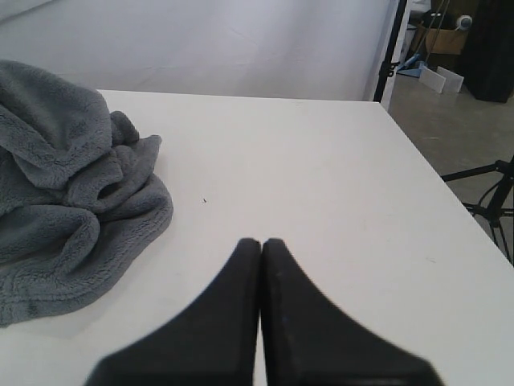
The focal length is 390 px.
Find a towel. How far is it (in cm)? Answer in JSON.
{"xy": [84, 201], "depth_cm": 32.9}
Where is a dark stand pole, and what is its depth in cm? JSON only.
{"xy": [388, 67], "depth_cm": 111.6}
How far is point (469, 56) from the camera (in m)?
3.624
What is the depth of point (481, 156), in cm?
250.5
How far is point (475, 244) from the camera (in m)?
0.409
